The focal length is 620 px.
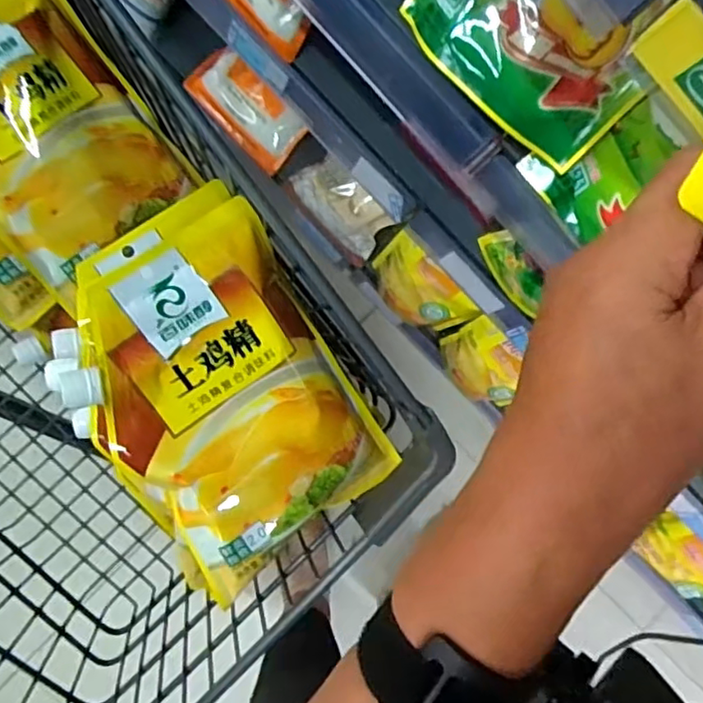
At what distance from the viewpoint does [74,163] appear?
42.3 centimetres

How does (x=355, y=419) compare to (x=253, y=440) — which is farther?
(x=355, y=419)

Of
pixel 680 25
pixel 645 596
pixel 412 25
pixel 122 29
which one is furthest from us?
pixel 645 596

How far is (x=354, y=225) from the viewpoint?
85.4 centimetres

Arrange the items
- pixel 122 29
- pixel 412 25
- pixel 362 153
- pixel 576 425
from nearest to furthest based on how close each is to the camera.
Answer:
1. pixel 576 425
2. pixel 412 25
3. pixel 362 153
4. pixel 122 29

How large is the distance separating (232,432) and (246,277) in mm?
93

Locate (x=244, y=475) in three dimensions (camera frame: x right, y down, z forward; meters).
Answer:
(-0.064, 0.073, 0.369)

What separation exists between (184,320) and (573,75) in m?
0.280

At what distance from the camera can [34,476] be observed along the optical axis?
599 mm

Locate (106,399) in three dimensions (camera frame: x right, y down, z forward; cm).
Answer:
(-13.4, 2.6, 33.9)

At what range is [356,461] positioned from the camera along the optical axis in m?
0.417

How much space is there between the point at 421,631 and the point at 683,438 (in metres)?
0.094

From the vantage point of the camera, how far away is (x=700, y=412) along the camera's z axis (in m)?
0.167

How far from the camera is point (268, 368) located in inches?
14.78

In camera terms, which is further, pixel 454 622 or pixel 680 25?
pixel 680 25

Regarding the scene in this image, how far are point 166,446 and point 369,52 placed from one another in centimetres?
31.2

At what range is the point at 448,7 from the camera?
0.391 meters

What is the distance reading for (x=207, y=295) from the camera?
14.24 inches

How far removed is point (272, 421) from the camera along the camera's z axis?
37.7 cm

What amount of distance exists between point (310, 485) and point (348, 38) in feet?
1.052

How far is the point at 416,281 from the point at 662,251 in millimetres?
646

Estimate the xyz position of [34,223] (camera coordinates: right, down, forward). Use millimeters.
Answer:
(-210, -84, 411)

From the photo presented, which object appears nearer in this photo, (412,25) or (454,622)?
(454,622)
